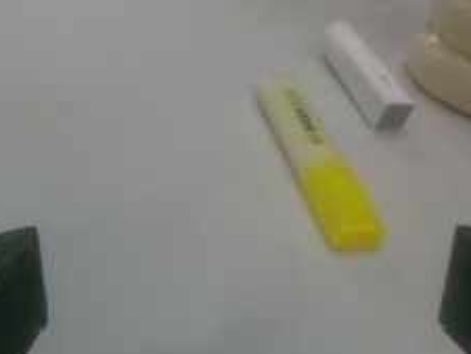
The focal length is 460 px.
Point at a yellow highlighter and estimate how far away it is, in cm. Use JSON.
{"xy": [342, 206], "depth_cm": 18.9}
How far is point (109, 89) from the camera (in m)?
0.245
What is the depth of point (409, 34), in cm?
37.2
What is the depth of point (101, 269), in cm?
16.6
